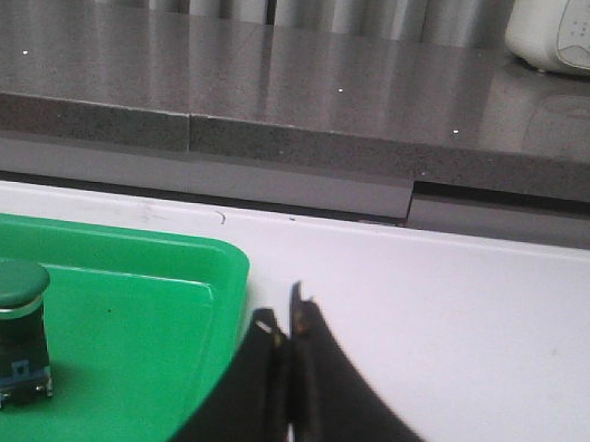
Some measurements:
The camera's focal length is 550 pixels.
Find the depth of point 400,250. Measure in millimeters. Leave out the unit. 525
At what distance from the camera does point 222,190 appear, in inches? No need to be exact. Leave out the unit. 22
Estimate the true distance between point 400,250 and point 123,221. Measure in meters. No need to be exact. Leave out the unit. 0.26
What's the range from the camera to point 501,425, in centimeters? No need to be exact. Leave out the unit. 35
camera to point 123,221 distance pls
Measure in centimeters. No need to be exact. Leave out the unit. 51
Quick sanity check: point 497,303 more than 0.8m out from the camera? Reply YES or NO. NO
